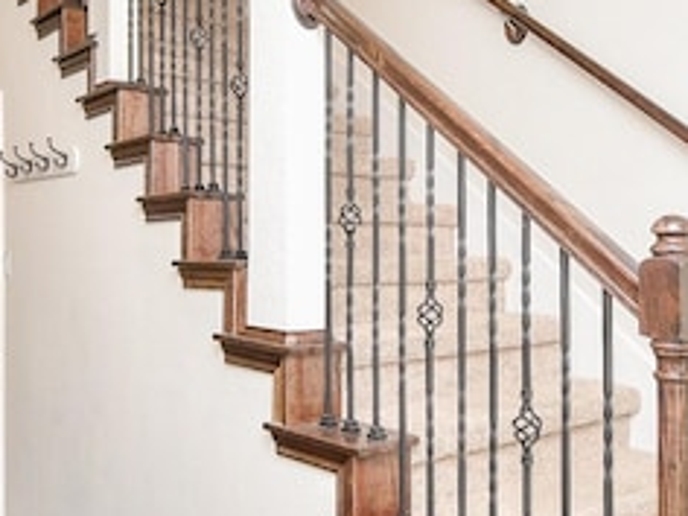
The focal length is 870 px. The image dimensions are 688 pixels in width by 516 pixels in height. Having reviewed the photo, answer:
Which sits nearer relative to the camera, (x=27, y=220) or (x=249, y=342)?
(x=249, y=342)

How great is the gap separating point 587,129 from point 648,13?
0.42 metres

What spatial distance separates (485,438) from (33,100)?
2332 mm

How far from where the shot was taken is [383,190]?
3.41m

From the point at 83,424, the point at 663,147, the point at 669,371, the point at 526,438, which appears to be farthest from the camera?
the point at 83,424

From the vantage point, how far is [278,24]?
2033mm

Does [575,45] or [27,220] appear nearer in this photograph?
[575,45]

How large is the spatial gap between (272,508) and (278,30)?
1148 mm

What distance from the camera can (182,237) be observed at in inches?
97.4

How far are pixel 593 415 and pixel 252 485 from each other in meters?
1.02

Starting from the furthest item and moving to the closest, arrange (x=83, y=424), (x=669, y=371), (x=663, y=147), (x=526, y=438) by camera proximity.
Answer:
1. (x=83, y=424)
2. (x=663, y=147)
3. (x=526, y=438)
4. (x=669, y=371)

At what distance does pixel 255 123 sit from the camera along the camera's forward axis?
2.12 m

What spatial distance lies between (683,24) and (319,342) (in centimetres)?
151

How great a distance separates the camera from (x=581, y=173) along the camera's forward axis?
113 inches

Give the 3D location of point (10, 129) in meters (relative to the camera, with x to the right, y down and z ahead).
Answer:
(-1.40, -0.55, 3.78)

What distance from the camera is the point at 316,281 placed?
6.87 feet

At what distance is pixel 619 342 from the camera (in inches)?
109

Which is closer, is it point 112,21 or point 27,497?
point 112,21

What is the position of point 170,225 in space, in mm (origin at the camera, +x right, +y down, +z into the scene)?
(-498, -98, 2580)

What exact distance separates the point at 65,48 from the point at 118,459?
4.83ft

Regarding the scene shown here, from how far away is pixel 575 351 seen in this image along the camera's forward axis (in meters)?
2.88

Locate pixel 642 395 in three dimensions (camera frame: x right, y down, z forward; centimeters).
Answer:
(95, 43, 268)

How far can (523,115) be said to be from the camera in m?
3.08
